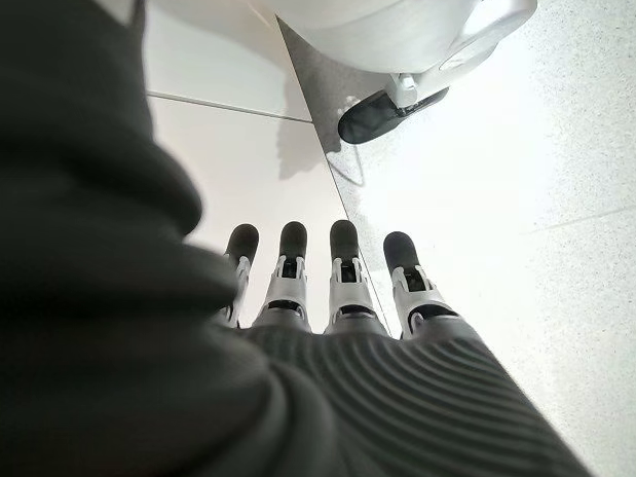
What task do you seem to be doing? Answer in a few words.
No clear task; nothing being held
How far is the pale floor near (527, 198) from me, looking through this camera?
52.8 centimeters
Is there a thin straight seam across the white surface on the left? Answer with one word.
Yes
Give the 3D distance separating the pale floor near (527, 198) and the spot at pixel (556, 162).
6.5 centimeters
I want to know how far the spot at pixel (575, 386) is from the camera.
57.8 centimeters
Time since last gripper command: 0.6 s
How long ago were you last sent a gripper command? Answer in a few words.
0.6 s ago
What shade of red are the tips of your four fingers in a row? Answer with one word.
Black
